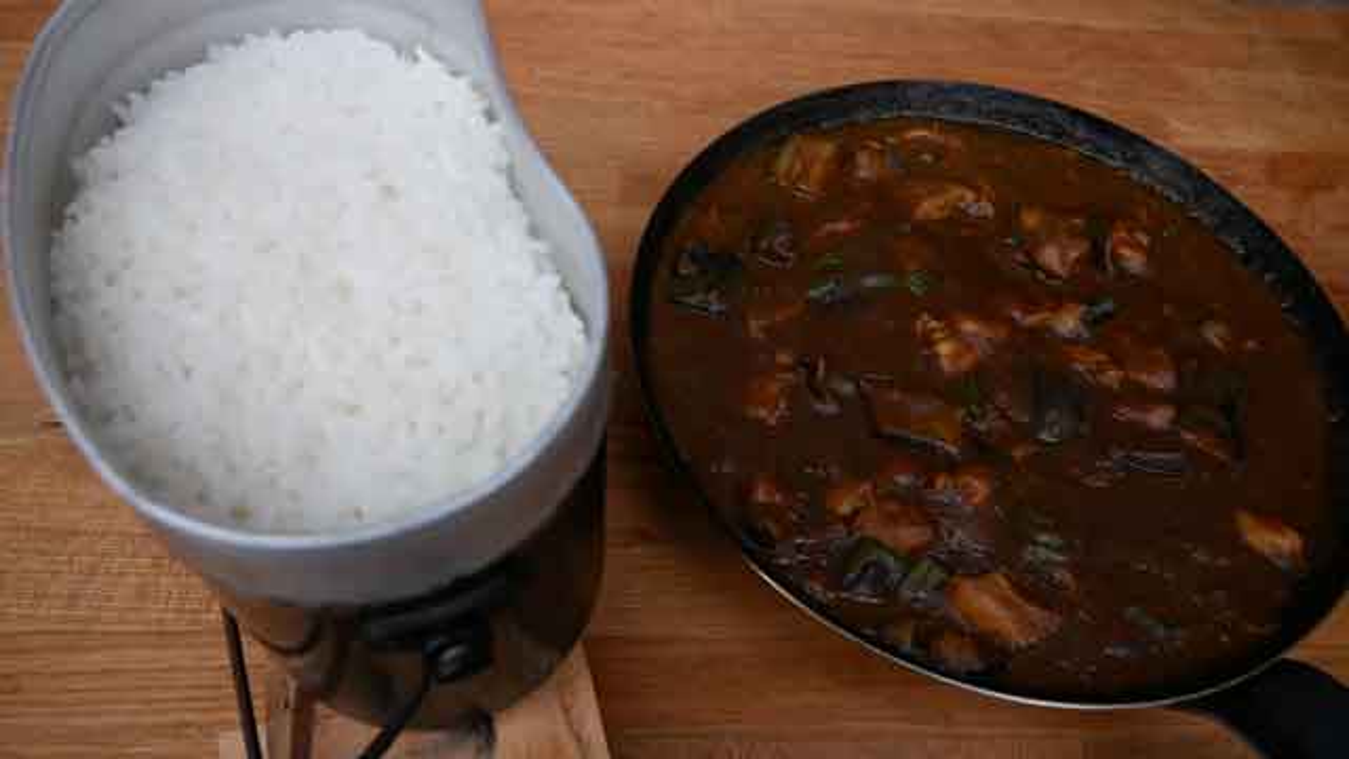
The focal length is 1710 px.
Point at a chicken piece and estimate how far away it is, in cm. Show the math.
Position in the image: (1000, 612)
Edge pixels: (949, 587), (1052, 633)
Size in the image = √((1052 - 949)² + (633 - 587)²) = 113 px
True size ≈ 3.6 cm
Depth = focal length × true size / size in the image = 1710 × 3.6 / 113 = 54.5 cm
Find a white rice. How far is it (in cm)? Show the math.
Position in the image: (310, 289)
Edge pixels: (79, 171), (555, 412)
Size in the image = √((555 - 79)² + (412 - 171)²) = 534 px
True size ≈ 15.9 cm
Depth = focal length × true size / size in the image = 1710 × 15.9 / 534 = 50.9 cm
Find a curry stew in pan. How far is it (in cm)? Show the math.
Position in the image: (993, 405)
Edge pixels: (671, 235), (1316, 563)
Size in the image = √((1316 - 671)² + (563 - 235)²) = 724 px
True size ≈ 25.5 cm
Depth = focal length × true size / size in the image = 1710 × 25.5 / 724 = 60.2 cm
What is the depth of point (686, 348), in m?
0.598
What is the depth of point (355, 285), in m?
0.512
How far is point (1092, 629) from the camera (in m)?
0.555
